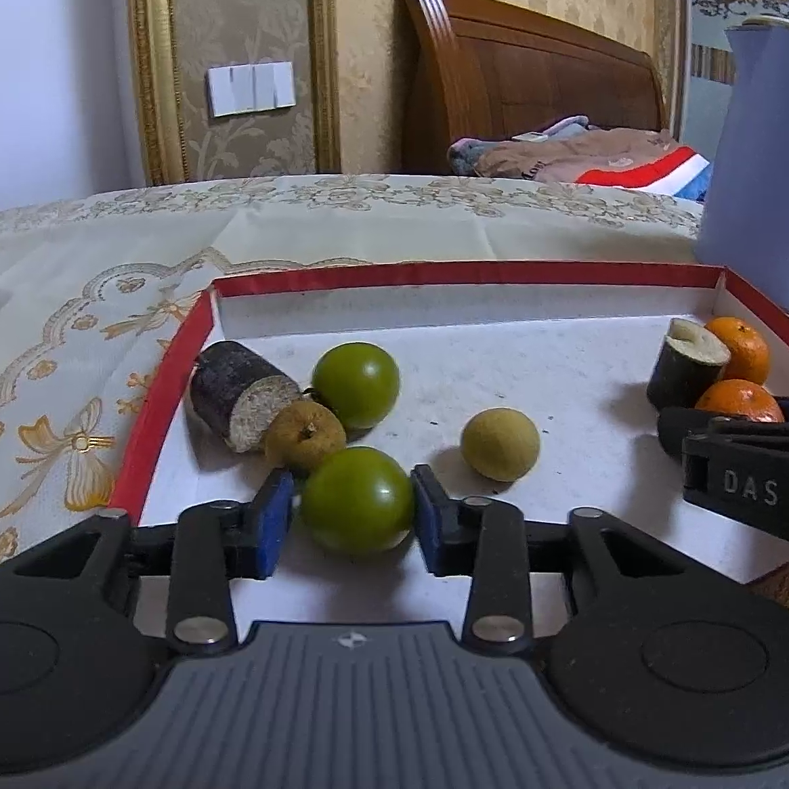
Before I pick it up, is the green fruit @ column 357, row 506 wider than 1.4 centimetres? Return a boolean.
True
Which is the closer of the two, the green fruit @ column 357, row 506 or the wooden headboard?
The green fruit
